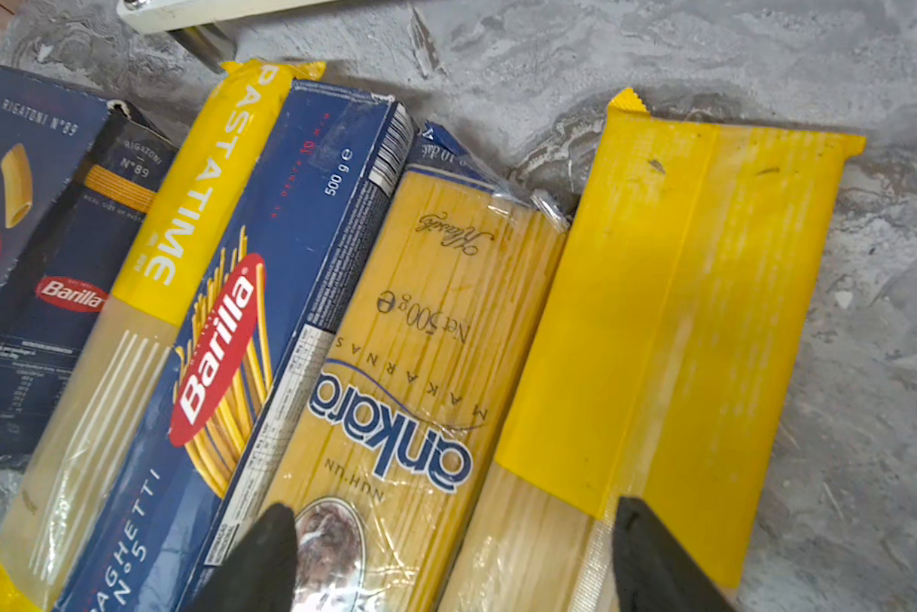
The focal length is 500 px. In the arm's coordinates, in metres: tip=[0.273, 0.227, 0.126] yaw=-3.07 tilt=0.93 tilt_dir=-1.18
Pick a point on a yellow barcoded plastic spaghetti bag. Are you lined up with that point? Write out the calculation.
Yellow barcoded plastic spaghetti bag: at (683, 300)
Spot straight below the gripper: (545, 502)
Offset right in the picture ≈ 0.054 m
Offset up in the picture ≈ 0.059 m
Picture right, in the arm's axes = (cos(yaw), sin(yaw)) = (cos(-3.07), sin(-3.07)) = (-0.997, -0.072)
Picture up, in the arm's axes = (-sin(yaw), cos(yaw)) = (0.072, -0.997)
Move = offset right × picture right + offset up × picture up = 0.054 × (-0.997, -0.072) + 0.059 × (0.072, -0.997) = (-0.050, -0.063) m
Target = tip + move = (0.273, 0.227) + (-0.050, -0.063) = (0.223, 0.164) m
Length of the move = √((-0.050)² + (-0.063)²) = 0.080 m
Lined up (within 0.02 m)? 0.080 ≥ 0.02, so no
